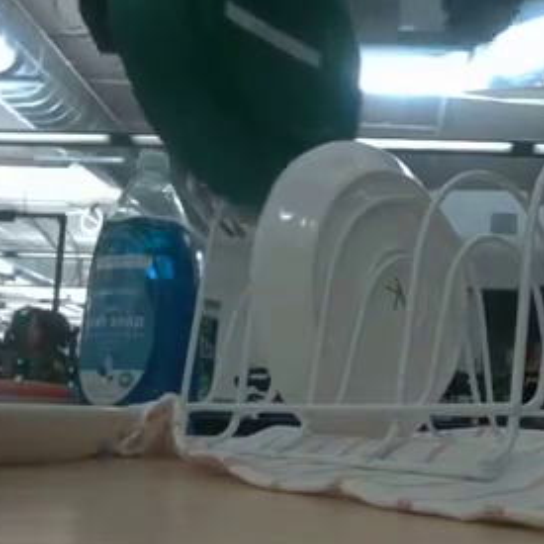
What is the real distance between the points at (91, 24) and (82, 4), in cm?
1.3
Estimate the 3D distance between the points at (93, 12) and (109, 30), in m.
0.015
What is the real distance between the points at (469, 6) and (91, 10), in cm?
26.6
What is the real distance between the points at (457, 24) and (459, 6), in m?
0.015
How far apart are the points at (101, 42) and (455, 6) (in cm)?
25.7
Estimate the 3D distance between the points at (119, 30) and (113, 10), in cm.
1.4
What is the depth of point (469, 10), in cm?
46.2
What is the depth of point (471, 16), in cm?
46.1
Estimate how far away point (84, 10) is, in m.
0.451
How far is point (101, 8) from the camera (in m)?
0.452
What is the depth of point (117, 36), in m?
0.469
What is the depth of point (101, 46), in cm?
47.3
